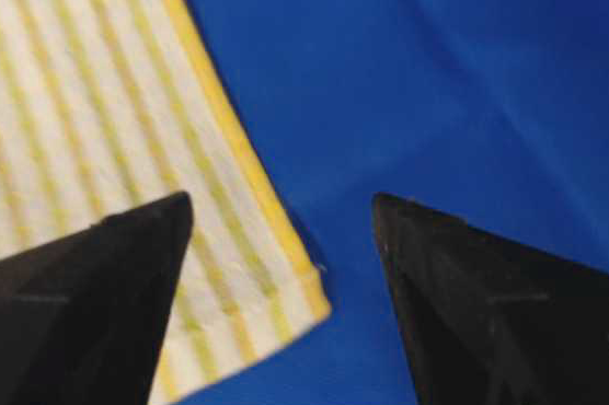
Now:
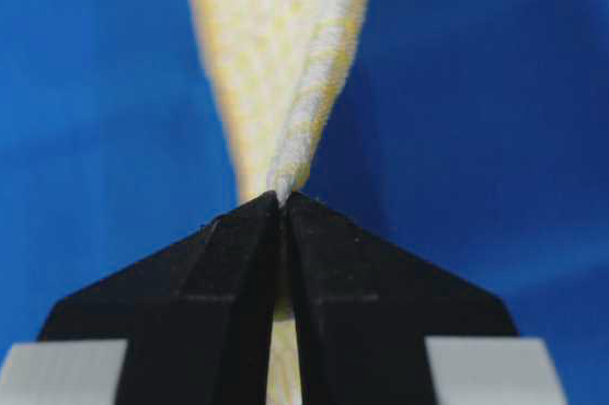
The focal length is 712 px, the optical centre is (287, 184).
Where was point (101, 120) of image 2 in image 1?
out of view
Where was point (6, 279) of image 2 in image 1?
out of view
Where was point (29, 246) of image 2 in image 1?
out of view
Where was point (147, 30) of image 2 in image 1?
out of view
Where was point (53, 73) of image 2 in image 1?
out of view
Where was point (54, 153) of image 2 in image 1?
out of view
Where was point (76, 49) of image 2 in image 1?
out of view
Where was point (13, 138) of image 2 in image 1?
out of view
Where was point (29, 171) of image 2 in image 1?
out of view
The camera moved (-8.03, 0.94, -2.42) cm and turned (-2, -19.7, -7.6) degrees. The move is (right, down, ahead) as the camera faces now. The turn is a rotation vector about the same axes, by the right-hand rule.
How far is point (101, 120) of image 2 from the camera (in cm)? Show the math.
Match in image 1: out of view, so can't triangulate
Estimated depth ~ 34.7 cm
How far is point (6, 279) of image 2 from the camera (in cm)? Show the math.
Match in image 1: out of view, so can't triangulate
Estimated depth ~ 33.0 cm
